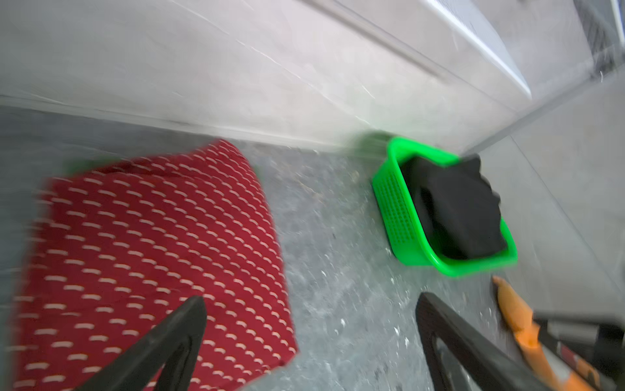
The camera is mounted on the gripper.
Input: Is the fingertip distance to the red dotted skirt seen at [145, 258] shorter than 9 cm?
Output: No
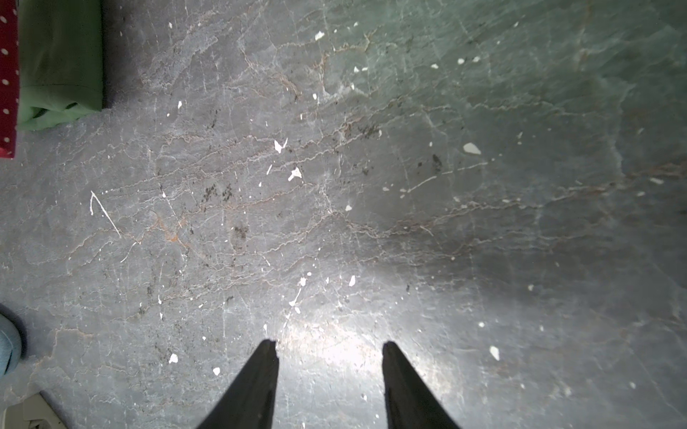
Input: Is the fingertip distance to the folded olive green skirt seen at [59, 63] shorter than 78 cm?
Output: Yes
